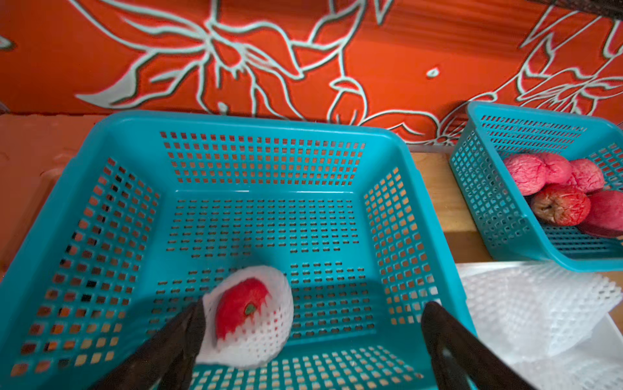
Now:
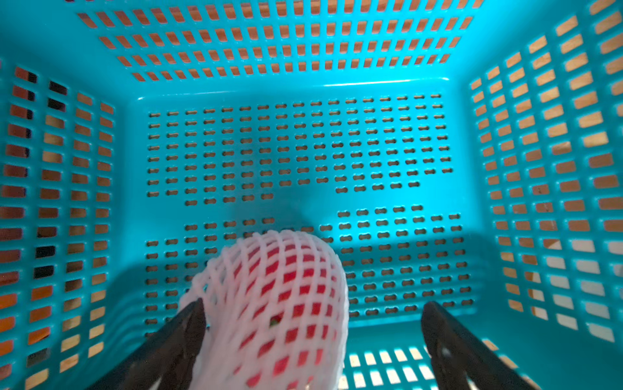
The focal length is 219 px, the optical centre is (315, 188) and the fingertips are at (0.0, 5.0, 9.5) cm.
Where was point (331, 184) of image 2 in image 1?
[287, 247]
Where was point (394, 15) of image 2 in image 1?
[322, 156]
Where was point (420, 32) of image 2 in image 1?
[336, 165]
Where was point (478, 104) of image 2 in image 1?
[367, 206]
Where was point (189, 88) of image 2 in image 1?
[207, 187]
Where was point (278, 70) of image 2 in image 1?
[262, 182]
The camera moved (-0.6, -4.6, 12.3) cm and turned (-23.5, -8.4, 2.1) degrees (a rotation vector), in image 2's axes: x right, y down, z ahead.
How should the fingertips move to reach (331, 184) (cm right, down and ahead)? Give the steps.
Match in image 1: (287, 247)
Lens distortion: small, but non-square pixels can throw off triangulation
Estimated depth ≈ 17.9 cm
Right of the camera = (x − centre x) × depth ÷ focal length = (331 − 315) × 17.9 ÷ 219 = 1.3 cm
Down from the camera = (y − centre y) × depth ÷ focal length = (184 − 188) × 17.9 ÷ 219 = -0.3 cm
From the fingertips = (right, down, depth) − fingertips = (1.3, -0.3, 17.9) − (0.0, 5.0, 9.5) = (1.3, -5.3, 8.4) cm
Between the fingers? no
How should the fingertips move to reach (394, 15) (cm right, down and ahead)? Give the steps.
Match in image 1: (322, 156)
Lens distortion: small, but non-square pixels can throw off triangulation
Estimated depth ≈ 14.1 cm
Right of the camera ≈ 5.1 cm
Down from the camera ≈ -10.4 cm
From the fingertips = (right, down, depth) − fingertips = (5.1, -10.4, 14.1) − (0.0, 5.0, 9.5) = (5.1, -15.4, 4.6) cm
Between the fingers? no
